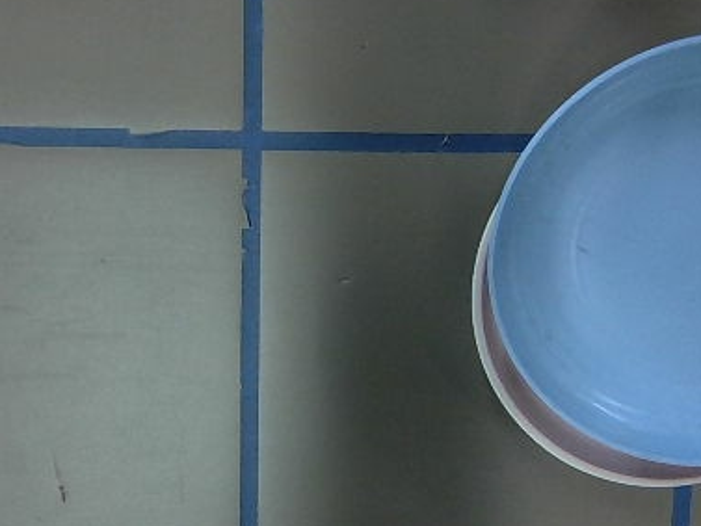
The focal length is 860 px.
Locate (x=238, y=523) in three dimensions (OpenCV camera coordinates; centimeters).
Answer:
(-6.3, 14.7, 48.4)

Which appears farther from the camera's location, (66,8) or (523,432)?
(523,432)

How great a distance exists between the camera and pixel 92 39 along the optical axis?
0.449 m

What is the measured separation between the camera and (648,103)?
1.275 feet

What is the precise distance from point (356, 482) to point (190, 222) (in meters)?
0.172

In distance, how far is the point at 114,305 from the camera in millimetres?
467

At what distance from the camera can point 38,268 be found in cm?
46.3

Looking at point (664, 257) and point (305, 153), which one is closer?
point (664, 257)

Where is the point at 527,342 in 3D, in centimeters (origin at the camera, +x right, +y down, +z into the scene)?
(8.3, 3.8, 40.8)

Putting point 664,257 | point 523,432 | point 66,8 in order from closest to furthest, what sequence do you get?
point 664,257, point 66,8, point 523,432

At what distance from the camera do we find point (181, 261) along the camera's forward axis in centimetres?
46.5

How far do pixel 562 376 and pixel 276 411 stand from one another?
6.24 inches

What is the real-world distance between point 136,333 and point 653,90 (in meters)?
0.289

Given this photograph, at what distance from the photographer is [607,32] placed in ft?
1.497

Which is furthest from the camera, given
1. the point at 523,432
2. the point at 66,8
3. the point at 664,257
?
the point at 523,432

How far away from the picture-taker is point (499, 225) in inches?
15.43

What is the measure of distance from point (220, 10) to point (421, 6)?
10.5 centimetres

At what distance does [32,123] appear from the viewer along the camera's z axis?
45.4cm

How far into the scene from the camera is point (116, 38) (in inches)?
17.68

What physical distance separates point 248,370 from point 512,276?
159 mm

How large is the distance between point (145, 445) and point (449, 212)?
211 mm

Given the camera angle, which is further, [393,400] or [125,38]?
[393,400]

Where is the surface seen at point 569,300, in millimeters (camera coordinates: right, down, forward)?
(105, 18, 413)
